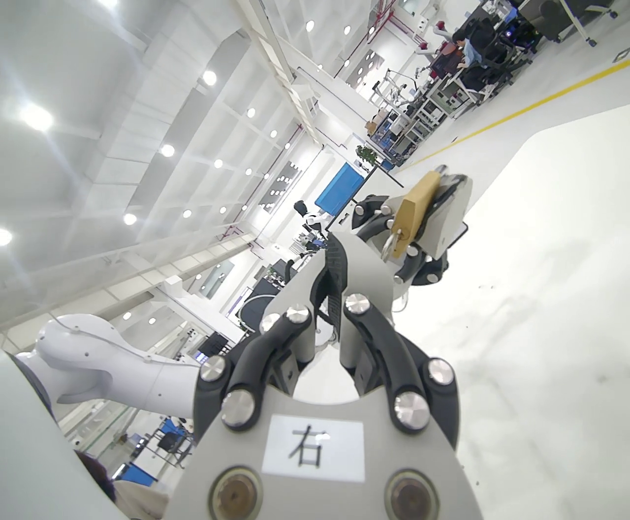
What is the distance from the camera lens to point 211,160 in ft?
15.039

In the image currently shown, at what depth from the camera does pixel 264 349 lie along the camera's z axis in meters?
0.076

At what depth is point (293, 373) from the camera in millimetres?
87

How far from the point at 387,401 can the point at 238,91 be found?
16.502 feet

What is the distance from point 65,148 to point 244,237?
161.06 inches

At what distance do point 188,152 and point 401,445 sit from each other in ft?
15.674

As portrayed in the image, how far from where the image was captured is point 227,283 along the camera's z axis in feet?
19.933

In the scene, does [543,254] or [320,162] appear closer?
[543,254]

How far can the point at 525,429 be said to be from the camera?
7.67 inches

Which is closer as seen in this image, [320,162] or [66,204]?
[66,204]

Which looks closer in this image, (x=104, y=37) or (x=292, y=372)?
(x=292, y=372)

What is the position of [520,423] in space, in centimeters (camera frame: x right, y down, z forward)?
(19.6, 16.5, 20.2)

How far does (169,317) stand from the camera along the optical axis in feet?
17.185

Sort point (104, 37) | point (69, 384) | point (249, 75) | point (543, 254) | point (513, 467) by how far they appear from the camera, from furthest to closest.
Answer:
1. point (249, 75)
2. point (104, 37)
3. point (69, 384)
4. point (543, 254)
5. point (513, 467)

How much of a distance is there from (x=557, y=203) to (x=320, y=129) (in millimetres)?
6490

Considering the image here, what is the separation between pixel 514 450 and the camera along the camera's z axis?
0.192 meters

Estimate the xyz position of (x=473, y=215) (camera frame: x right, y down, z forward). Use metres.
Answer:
(0.352, -0.073, 0.504)

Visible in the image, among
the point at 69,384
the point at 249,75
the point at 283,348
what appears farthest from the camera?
the point at 249,75

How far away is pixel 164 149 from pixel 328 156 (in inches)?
153.86

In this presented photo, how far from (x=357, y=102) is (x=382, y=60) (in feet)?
7.548

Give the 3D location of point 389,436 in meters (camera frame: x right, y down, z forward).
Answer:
(0.018, 0.045, 0.054)

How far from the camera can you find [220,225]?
6.211m

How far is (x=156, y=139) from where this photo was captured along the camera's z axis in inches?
128.57
